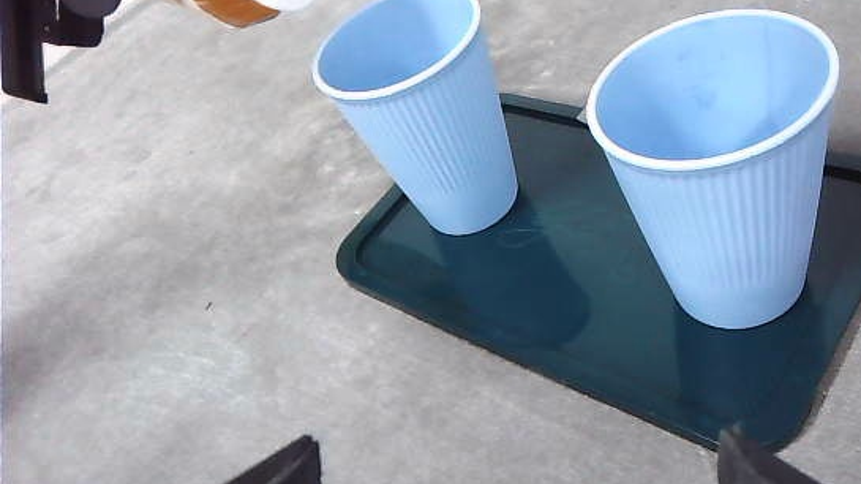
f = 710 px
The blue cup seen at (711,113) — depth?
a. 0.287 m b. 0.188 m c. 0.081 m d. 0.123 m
a

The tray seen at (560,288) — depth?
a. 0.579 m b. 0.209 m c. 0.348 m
c

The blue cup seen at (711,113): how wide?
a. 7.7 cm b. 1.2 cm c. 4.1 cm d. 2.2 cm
a

